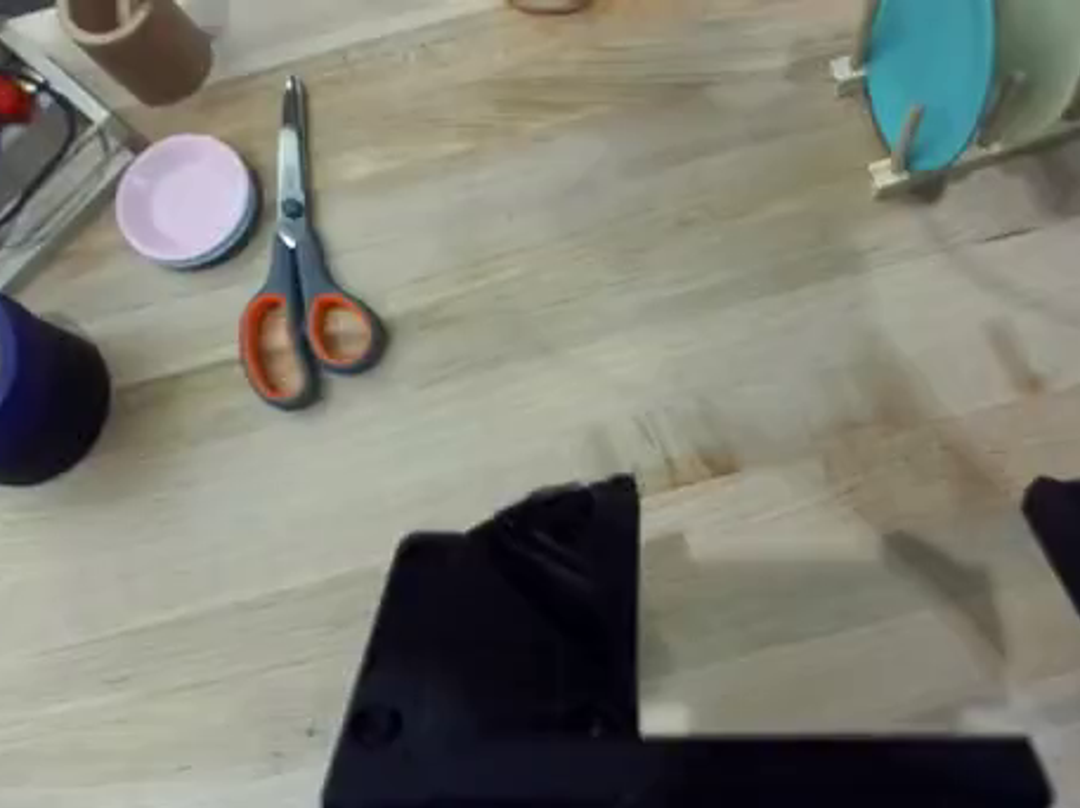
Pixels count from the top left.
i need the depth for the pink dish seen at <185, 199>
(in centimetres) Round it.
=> Approx. 51 centimetres
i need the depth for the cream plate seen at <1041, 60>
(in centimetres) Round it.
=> Approx. 41 centimetres
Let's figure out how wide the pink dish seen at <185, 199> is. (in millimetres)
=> Approx. 79 millimetres
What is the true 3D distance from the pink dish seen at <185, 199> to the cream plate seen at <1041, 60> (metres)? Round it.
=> Approx. 0.47 metres
